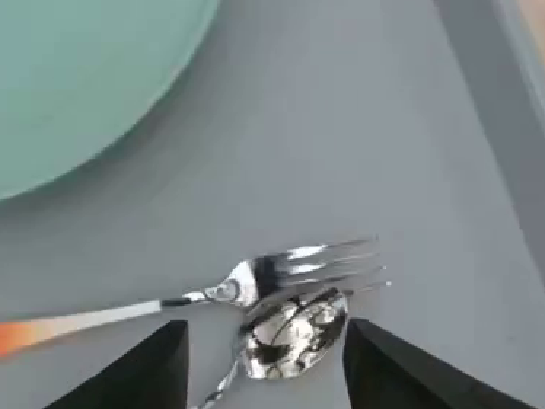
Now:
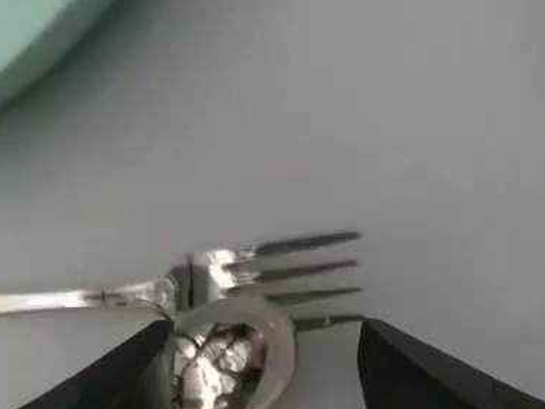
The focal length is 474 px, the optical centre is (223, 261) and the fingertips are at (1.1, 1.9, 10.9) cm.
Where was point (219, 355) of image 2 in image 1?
[316, 313]
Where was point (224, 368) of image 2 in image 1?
[317, 322]
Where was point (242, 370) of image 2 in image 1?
[332, 320]
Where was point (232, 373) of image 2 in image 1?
[322, 324]
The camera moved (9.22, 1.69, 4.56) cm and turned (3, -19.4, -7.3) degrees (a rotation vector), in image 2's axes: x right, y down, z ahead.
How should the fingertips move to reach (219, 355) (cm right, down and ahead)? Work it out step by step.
Same point in image 1: (316, 313)
Lens distortion: small
Without the rotation = (316, 313) rotated by (-3, 19.4, 7.3) degrees = (493, 372)
Disparity in x = 493 − 219 = 274 px
Pixels from centre = 493 − 223 = 270 px
Depth = (focal length × move right − pixels from centre × move ahead) / disparity = (474 × 9.22 − 270 × 4.56) / 274 = (4370.28 − 1231.2) / 274 = 3139.08 / 274 = 11.5 cm
Right of the camera = (x − centre x) × depth / focal length = (219 − 223) × 11.5 / 474 = -0.1 cm
Down from the camera = (y − centre y) × depth / focal length = (355 − 261) × 11.5 / 474 = 2.3 cm
From the fingertips = (right, down, depth) − fingertips = (-0.1, 2.3, 11.5) − (1.1, 1.9, 10.9) = (-1.2, 0.4, 0.6) cm
Between the fingers? yes
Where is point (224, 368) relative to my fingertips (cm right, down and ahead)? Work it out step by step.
Same point in image 1: (317, 322)
Lens distortion: small
Without the rotation = (317, 322) rotated by (-3, 19.4, 7.3) degrees = (493, 382)
Disparity in x = 493 − 224 = 269 px
Pixels from centre = 493 − 223 = 270 px
Depth = (focal length × move right − pixels from centre × move ahead) / disparity = (474 × 9.22 − 270 × 4.56) / 269 = (4370.28 − 1231.2) / 269 = 3139.08 / 269 = 11.7 cm
Right of the camera = (x − centre x) × depth / focal length = (224 − 223) × 11.7 / 474 = 0.0 cm
Down from the camera = (y − centre y) × depth / focal length = (368 − 261) × 11.7 / 474 = 2.6 cm
From the fingertips = (right, down, depth) − fingertips = (0.0, 2.6, 11.7) − (1.1, 1.9, 10.9) = (-1.1, 0.7, 0.8) cm
Between the fingers? maybe
